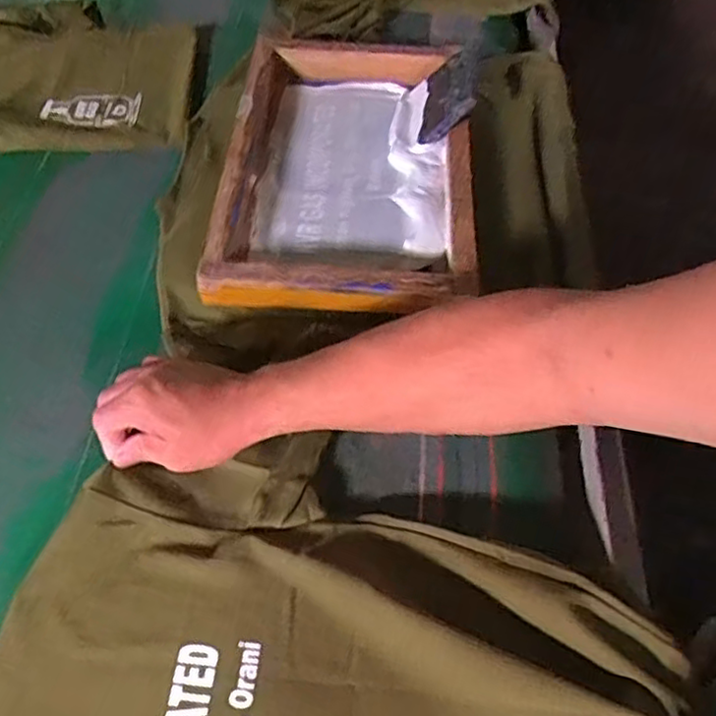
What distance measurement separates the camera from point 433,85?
82.3 cm

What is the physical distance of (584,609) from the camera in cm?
49.6

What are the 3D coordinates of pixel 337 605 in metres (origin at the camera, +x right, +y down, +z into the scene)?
(-0.015, 0.185, 0.502)

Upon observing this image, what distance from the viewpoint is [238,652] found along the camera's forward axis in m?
0.49

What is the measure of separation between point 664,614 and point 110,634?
1.870 ft

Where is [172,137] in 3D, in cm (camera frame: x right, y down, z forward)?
(-23.7, -28.2, 85.9)

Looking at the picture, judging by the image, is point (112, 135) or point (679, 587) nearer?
point (679, 587)

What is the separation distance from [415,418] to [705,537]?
39.7 centimetres

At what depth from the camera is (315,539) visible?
0.54 m

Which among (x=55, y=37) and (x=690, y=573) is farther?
(x=55, y=37)

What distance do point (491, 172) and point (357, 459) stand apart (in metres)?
0.43

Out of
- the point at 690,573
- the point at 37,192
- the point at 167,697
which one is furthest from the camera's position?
the point at 37,192

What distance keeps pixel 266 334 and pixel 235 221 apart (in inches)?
5.63

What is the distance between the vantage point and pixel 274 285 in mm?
647

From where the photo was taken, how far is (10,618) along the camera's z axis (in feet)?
1.62

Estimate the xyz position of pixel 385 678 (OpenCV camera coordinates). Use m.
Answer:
(0.019, 0.230, 0.482)

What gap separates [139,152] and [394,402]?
1.772ft

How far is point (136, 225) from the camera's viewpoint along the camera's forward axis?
0.77m

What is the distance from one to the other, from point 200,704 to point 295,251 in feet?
1.47

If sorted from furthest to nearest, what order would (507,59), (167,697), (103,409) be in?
(507,59)
(103,409)
(167,697)

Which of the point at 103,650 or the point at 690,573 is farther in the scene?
the point at 690,573

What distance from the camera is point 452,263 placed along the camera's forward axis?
0.70 meters

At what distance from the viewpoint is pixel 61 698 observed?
1.527ft
